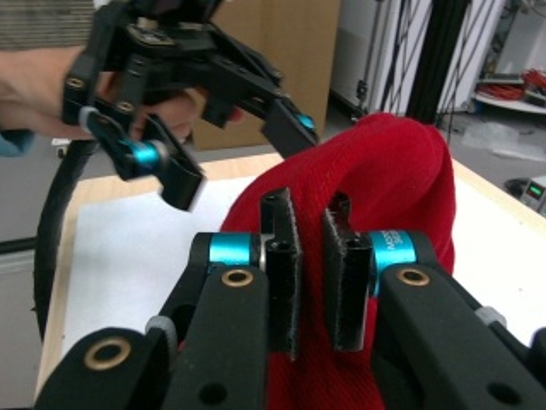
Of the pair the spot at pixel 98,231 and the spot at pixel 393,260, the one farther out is the spot at pixel 98,231.
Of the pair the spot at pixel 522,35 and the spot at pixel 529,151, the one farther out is the spot at pixel 522,35.
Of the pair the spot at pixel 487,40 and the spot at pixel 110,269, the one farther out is the spot at pixel 487,40.
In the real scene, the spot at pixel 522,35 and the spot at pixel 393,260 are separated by 11 feet, point to point.
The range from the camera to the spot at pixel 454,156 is 7 feet.
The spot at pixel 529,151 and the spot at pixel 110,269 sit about 8 feet from each other.
